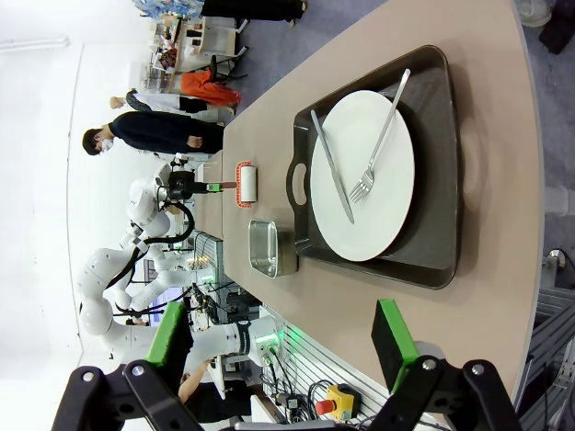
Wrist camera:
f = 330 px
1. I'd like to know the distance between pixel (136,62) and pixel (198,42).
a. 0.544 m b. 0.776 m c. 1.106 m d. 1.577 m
c. 1.106 m
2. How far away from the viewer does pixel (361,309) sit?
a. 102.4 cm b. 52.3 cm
b. 52.3 cm
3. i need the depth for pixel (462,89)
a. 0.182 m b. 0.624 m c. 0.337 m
c. 0.337 m
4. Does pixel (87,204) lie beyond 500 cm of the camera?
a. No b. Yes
a. No
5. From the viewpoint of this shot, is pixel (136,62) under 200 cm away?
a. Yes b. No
b. No
